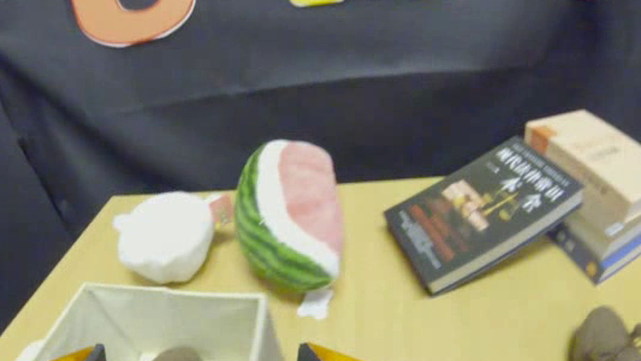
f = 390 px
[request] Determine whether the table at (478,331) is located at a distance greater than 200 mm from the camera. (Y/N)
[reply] Y
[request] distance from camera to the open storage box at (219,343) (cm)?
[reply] about 36.1 cm
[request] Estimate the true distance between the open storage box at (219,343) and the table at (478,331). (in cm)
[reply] about 30.7 cm
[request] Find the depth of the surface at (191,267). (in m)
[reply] about 0.526 m
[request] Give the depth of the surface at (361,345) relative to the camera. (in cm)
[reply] about 42.2 cm
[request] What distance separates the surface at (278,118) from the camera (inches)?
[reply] about 30.8 in
